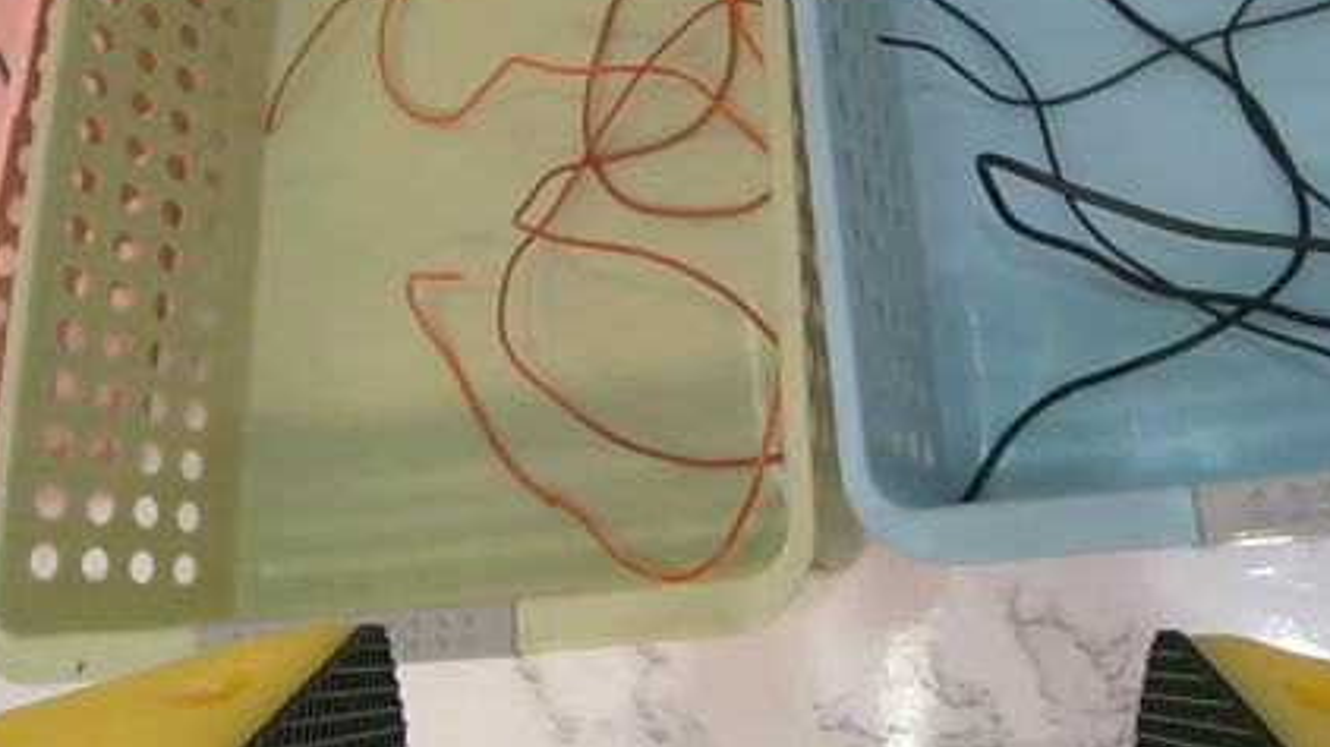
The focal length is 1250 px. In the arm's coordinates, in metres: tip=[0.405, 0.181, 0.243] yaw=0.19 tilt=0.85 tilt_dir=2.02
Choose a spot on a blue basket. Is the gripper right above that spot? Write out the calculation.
Blue basket: pixel (846, 174)
Going straight down, the gripper lands at: (1043, 687)
Error right in the image ≈ -0.029 m
Error up in the image ≈ 0.105 m
Image right, in the arm's axes = (cos(yaw), sin(yaw)) = (cos(0.19), sin(0.19)) = (0.982, 0.189)
Image up, in the arm's axes = (-sin(yaw), cos(yaw)) = (-0.189, 0.982)
Move = error right × image right + error up × image up = -0.029 × (0.982, 0.189) + 0.105 × (-0.189, 0.982) = (-0.048, 0.098) m
New position = tip + move = (0.405, 0.181) + (-0.048, 0.098) = (0.357, 0.279) m
Length of the move = √((-0.048)² + 0.098²) = 0.109 m
Lined up (within 0.02 m)? 0.109 ≥ 0.02, so no
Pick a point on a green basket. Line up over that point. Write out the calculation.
Green basket: pixel (149, 174)
Going straight down, the gripper lands at: (1043, 687)
Error right in the image ≈ -0.246 m
Error up in the image ≈ 0.141 m
Image right, in the arm's axes = (cos(yaw), sin(yaw)) = (cos(0.19), sin(0.19)) = (0.982, 0.189)
Image up, in the arm's axes = (-sin(yaw), cos(yaw)) = (-0.189, 0.982)
Move = error right × image right + error up × image up = -0.246 × (0.982, 0.189) + 0.141 × (-0.189, 0.982) = (-0.268, 0.092) m
New position = tip + move = (0.405, 0.181) + (-0.268, 0.092) = (0.137, 0.273) m
Length of the move = √((-0.268)² + 0.092²) = 0.283 m
Lined up before moving (within 0.02 m)? 0.283 ≥ 0.02, so no
